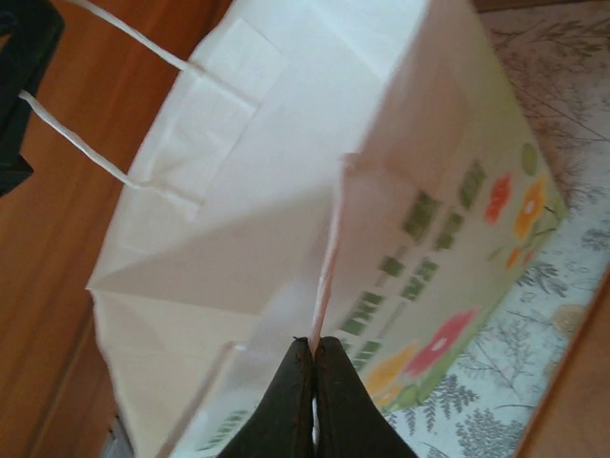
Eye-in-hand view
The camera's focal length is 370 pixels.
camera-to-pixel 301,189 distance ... 277 millimeters
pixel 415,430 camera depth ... 329 millimeters
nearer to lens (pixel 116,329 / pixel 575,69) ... pixel 116,329
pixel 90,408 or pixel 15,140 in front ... pixel 15,140
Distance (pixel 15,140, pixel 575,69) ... 413 millimeters
